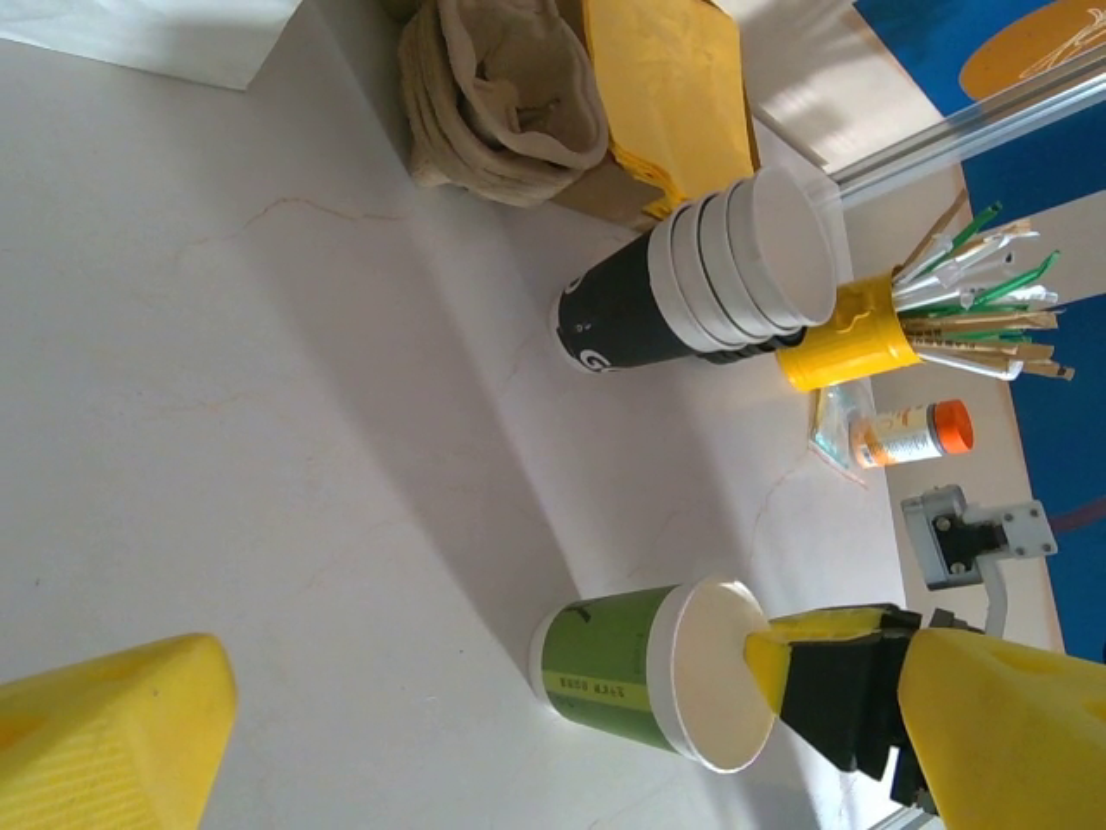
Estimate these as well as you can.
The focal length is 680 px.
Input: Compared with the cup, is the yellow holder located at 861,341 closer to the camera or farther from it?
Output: farther
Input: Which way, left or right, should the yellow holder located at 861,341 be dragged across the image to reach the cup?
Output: left
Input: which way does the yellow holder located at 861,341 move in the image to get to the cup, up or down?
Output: down
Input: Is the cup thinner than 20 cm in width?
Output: yes
